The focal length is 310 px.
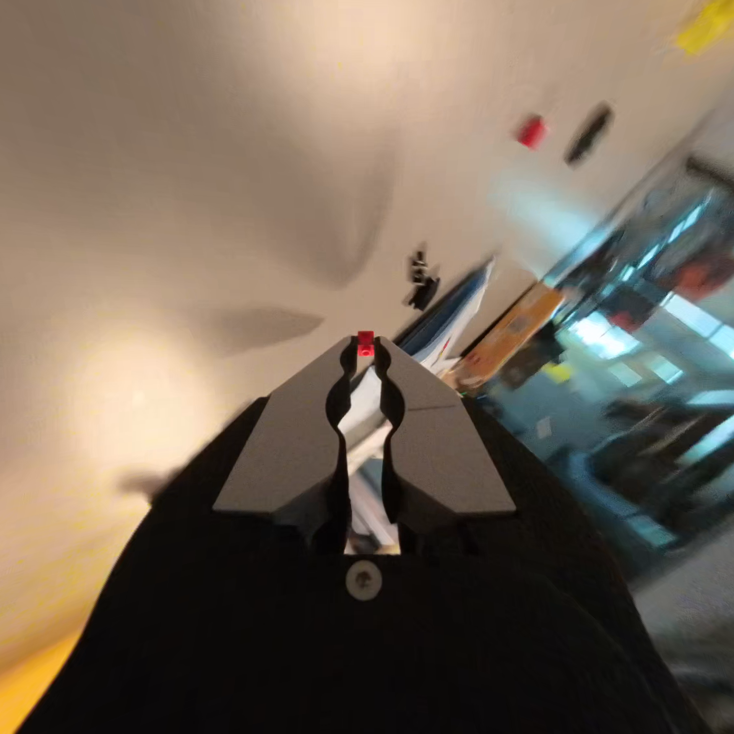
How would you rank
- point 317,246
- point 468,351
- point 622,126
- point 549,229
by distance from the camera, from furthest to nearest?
point 468,351, point 549,229, point 622,126, point 317,246

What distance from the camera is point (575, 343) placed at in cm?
431.0

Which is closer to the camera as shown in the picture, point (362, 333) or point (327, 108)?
point (327, 108)

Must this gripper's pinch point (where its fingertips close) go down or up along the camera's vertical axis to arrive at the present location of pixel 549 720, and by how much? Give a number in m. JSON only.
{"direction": "down", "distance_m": 0.057}

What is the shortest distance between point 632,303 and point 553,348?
3.970 feet

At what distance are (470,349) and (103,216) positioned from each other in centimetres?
49.3

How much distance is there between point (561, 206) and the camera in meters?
0.274

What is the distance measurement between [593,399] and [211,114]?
5371mm

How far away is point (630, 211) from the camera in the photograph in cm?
54.9

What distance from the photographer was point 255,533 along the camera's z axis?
0.199ft

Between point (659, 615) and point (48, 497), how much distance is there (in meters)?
3.323

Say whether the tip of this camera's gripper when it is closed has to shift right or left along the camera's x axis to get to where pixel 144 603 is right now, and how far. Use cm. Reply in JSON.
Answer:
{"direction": "left", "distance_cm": 3.6}

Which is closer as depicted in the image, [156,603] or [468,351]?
[156,603]

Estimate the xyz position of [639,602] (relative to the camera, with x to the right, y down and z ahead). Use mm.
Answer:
(1884, 1630, 2133)

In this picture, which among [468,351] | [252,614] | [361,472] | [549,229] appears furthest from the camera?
[361,472]

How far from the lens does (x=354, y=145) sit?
0.095 metres

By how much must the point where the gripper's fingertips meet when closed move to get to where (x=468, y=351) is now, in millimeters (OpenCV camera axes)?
(168, -13, 353)

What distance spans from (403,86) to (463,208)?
8.4 cm

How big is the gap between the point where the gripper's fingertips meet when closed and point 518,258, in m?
0.233

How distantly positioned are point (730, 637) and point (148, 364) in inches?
133.50

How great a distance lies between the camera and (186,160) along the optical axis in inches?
2.75

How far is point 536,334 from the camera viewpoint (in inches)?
146.32

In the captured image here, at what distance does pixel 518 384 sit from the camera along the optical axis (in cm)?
394.4

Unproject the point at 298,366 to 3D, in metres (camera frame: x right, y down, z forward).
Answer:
(-0.038, 0.000, 0.172)

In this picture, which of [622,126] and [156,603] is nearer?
[156,603]

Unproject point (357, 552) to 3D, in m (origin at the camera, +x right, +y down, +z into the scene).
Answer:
(-0.069, 1.314, 2.181)

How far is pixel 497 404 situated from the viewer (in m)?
4.959
